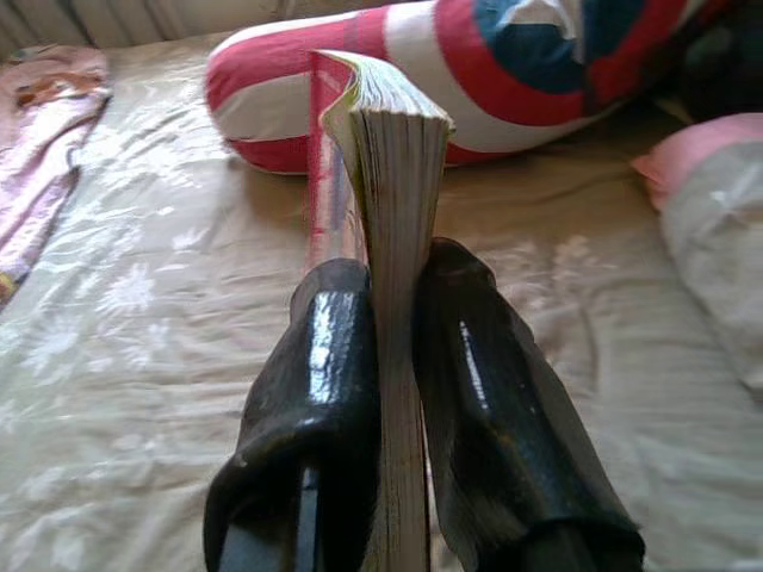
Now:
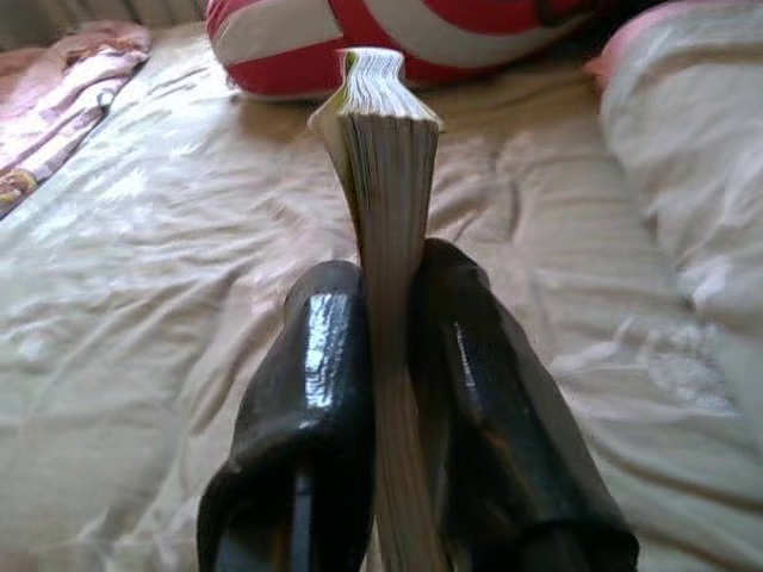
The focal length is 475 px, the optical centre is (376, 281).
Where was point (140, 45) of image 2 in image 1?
[100, 78]
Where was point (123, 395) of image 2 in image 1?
out of view
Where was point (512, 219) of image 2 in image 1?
[592, 363]
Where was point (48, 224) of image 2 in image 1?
[42, 347]
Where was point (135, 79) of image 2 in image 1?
[101, 123]
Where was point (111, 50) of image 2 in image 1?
[72, 91]
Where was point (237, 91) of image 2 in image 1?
[236, 155]
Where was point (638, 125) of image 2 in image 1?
[727, 272]
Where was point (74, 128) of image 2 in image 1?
[47, 203]
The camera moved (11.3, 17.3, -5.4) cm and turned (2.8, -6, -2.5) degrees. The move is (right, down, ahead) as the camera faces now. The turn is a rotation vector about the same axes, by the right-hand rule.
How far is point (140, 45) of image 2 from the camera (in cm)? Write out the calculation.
Match in image 1: (100, 78)
Lens distortion: small
With the camera's turn undone = (100, 78) rotated by (-2.8, 6, 2.5) degrees = (175, 105)
Disparity in y = 105 - 45 = 60 px
Pixels from centre = 105 - 281 = -176 px
Depth = (focal length · move down - pixels from centre · move ahead) / disparity = (475 · 17.3 - (-176) · (-5.4)) / 60 = (8217.5 - 950.4) / 60 = 7267.1 / 60 = 121.1 cm
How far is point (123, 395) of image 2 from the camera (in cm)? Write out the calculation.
Match in image 1: out of view, so can't triangulate
Depth ≈ 40.2 cm
